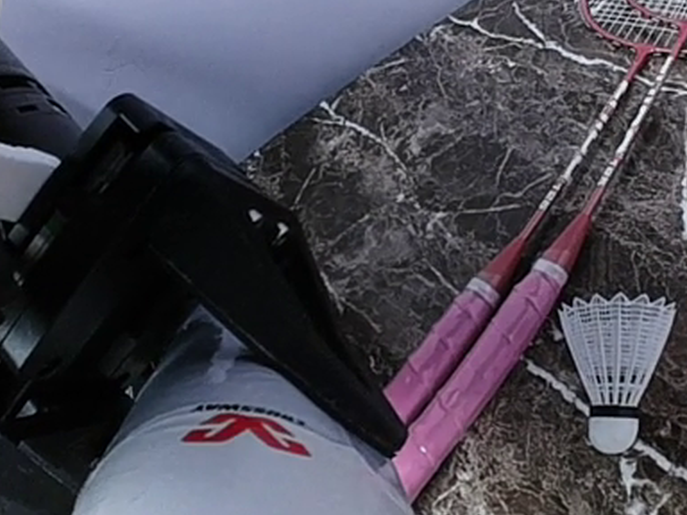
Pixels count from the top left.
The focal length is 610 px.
how far apart pixel column 670, row 338 and pixel column 526, row 93
Give it in centimetres. No need to be exact. Reply in plain English. Approximately 25 centimetres.
For this image, determine the depth of pixel column 8, row 43. Give it in centimetres. No need to be exact. Reply in plain English. It's roughly 49 centimetres from the lens.
Work out which of pixel column 337, row 54 and pixel column 526, row 93 is closer to the camera. Reply in plain English. Pixel column 526, row 93 is closest.
Is the distance from the camera to pixel column 324, row 485 smaller than the distance from the camera to pixel column 670, row 338? yes
distance camera pixel column 544, row 99
Give it in centimetres. No need to be exact. Reply in plain English. Estimated at 47 centimetres.
Distance of pixel column 161, row 79 from the lens (centimetres)? No need to be exact. Reply in plain English. Its depth is about 58 centimetres.
need distance pixel column 324, row 485 to pixel column 337, row 54
Give it in centimetres. No need to be exact. Reply in plain English. That's roughly 60 centimetres.
For the log: distance between pixel column 8, row 43 and pixel column 161, row 79 (centimetres)? No need to be exact. Reply in plain English. About 16 centimetres.
